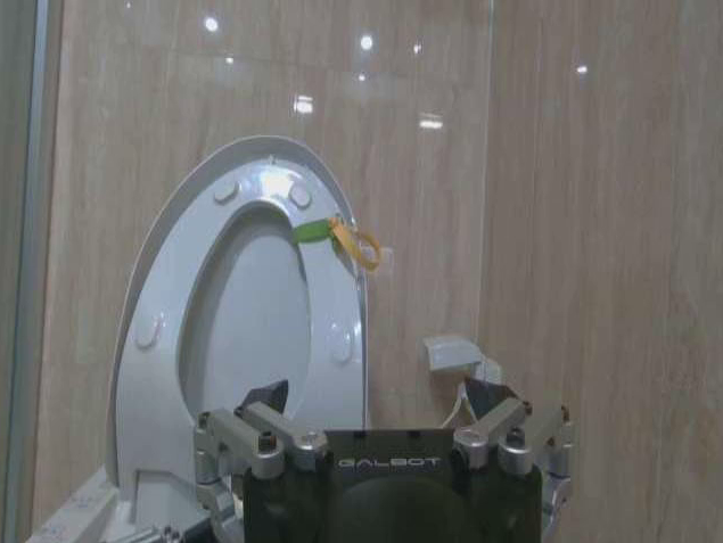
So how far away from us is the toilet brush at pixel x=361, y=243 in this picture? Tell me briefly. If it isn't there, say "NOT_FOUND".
NOT_FOUND
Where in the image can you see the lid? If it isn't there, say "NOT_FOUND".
x=241, y=330
